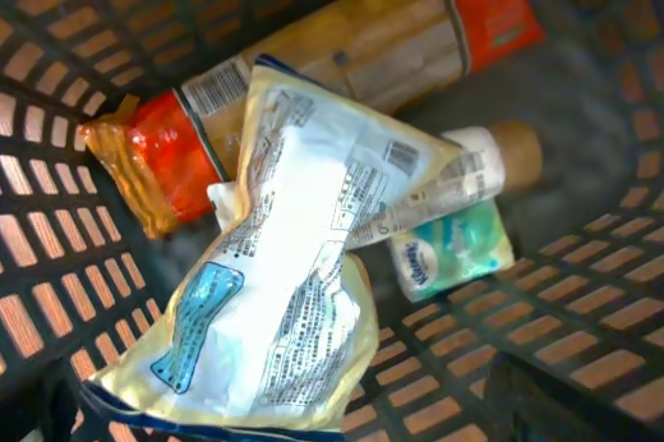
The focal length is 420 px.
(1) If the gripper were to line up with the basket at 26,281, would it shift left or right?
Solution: Left
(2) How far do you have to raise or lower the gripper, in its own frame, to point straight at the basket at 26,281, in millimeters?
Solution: Down: 28 millimeters
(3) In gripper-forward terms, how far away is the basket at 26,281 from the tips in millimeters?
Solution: Roughly 82 millimeters
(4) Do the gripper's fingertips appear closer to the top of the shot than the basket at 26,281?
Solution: No
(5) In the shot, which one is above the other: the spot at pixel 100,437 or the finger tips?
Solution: The finger tips
